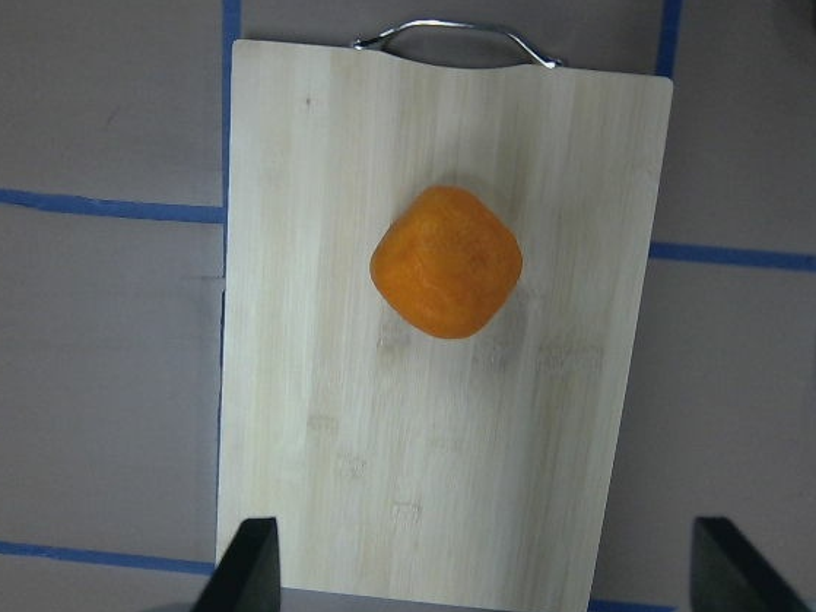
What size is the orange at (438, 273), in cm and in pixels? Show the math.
Physical size ≈ 6.8 cm
Endpoints: (400, 315), (494, 215)
Size in pixels = √((494 - 400)² + (315 - 215)²) = 137 px
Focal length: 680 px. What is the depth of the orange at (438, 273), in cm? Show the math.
Depth = focal length × physical size / size in pixels = 680 × 6.8 / 137 = 33.8 cm
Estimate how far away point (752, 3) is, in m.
0.37
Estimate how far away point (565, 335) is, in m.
0.40
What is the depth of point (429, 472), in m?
0.42
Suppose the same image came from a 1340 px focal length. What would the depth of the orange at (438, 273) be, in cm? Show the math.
Depth = focal length × physical size / size in pixels = 1340 × 6.8 / 137 = 66.5 cm
